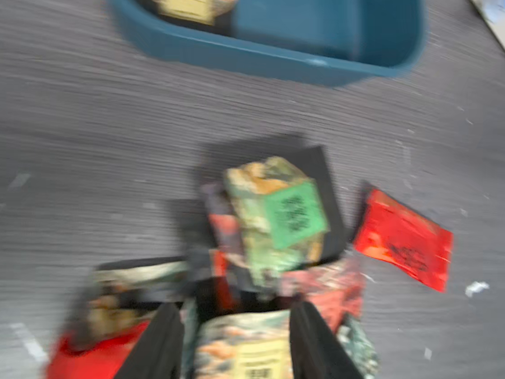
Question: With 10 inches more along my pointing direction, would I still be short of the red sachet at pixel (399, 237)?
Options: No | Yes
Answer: No

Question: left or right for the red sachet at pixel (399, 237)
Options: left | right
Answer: right

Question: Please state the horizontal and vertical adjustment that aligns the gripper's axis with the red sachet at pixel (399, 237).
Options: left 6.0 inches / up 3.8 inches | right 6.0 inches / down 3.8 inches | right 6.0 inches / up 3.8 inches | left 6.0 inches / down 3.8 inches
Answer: right 6.0 inches / down 3.8 inches

